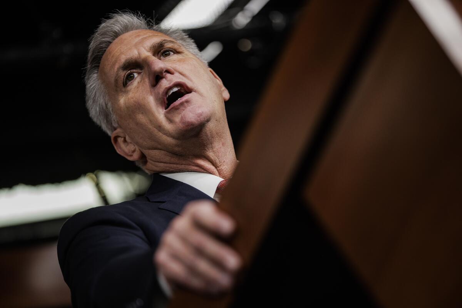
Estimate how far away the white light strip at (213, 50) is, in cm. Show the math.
Edges: (204, 59), (221, 42)
True span ≈ 19.5 cm
Apparent span = √((221 − 204)² + (59 − 42)²) = 24 px
Focal length ≈ 460 px
Distance from the camera = focal length × true span ÷ apparent span = 460 × 19.5 ÷ 24 = 373.8 cm
